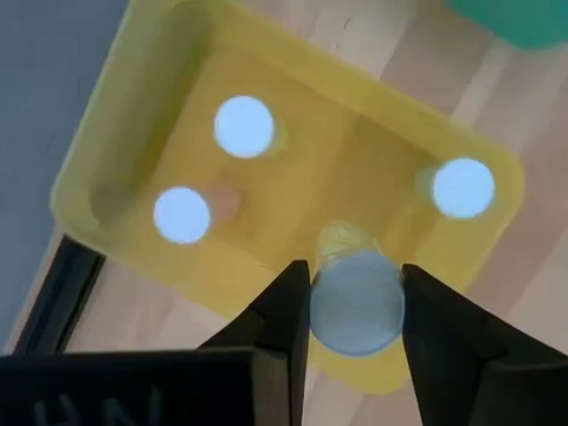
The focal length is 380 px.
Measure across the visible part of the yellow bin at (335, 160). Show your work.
Actual size ~ 21.9 cm
Edge pixels: (94, 89), (468, 284)
Size in pixels = sqrt((468 - 94)**2 + (284 - 89)**2) = 422 px
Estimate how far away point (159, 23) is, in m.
0.18
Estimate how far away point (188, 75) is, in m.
0.22
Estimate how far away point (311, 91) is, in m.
0.22
